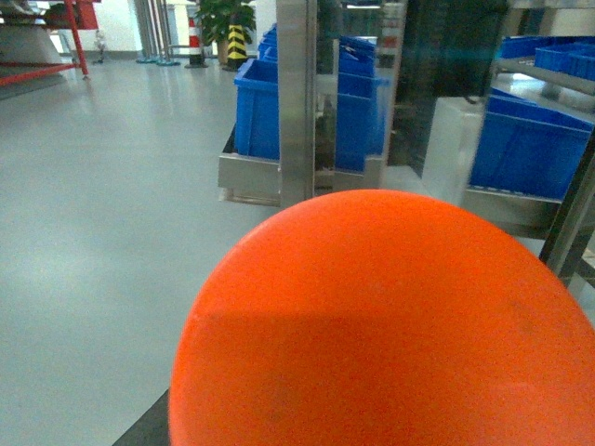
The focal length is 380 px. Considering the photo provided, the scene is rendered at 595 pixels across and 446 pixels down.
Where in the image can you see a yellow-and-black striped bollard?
(237, 42)

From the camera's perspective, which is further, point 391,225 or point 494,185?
point 494,185

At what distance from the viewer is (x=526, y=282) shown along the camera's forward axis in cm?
6.9

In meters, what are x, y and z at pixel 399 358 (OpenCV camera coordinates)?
(0.016, 0.021, 0.060)

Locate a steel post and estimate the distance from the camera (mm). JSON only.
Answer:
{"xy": [297, 103], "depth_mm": 667}

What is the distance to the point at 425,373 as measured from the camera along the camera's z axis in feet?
0.195

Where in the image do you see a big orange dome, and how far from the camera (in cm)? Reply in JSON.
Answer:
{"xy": [381, 325], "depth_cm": 6.3}

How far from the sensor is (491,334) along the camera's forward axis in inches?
2.46

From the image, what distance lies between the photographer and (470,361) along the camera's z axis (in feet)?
0.197

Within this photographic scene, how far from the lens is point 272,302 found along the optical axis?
67mm

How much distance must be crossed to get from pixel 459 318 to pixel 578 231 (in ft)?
3.014

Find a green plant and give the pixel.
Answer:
(218, 14)

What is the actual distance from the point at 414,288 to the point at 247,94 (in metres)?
0.761

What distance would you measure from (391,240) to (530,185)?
39.73 inches

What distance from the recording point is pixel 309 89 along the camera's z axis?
0.655 metres

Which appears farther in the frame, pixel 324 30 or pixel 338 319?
pixel 324 30

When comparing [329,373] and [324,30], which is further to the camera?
[324,30]

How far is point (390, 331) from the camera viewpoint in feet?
0.205

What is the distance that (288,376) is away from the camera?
0.199ft

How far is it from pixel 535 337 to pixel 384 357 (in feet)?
0.087

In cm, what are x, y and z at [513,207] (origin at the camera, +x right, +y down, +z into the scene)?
(49.6, -5.4, 87.4)
